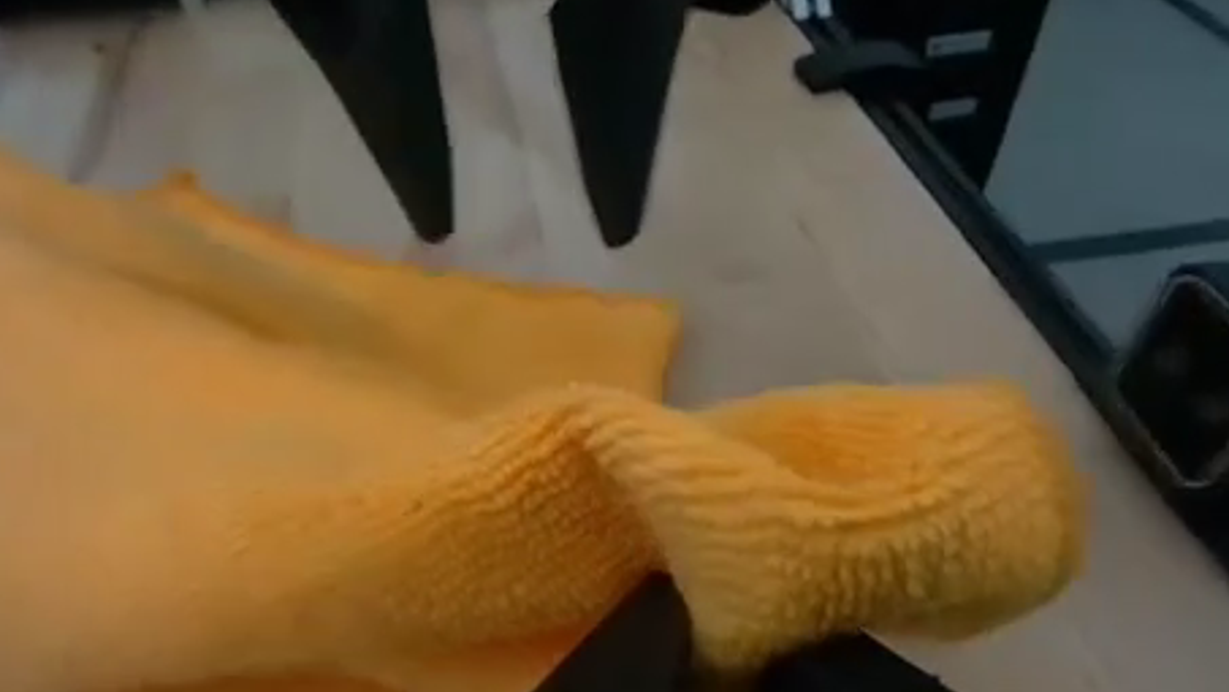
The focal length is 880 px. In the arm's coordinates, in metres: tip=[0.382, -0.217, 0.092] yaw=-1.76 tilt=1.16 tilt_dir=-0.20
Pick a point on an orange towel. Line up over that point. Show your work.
Orange towel: at (709, 628)
Spot straight below the gripper: (728, 621)
Gap right in the picture ~ -0.004 m
Gap up in the picture ~ -0.012 m
Picture right, in the arm's axes = (cos(yaw), sin(yaw)) = (cos(-1.76), sin(-1.76)) = (-0.188, -0.982)
Picture up, in the arm's axes = (-sin(yaw), cos(yaw)) = (0.982, -0.188)
Move = gap right * picture right + gap up * picture up = -0.004 * (-0.188, -0.982) + (-0.012) * (0.982, -0.188) = (-0.011, 0.006) m
Target = tip + move = (0.382, -0.217) + (-0.011, 0.006) = (0.371, -0.211) m
Length of the move = sqrt((-0.011)**2 + 0.006**2) = 0.013 m
Lined up to begin with (within 0.02 m)? 0.013 < 0.02, so yes
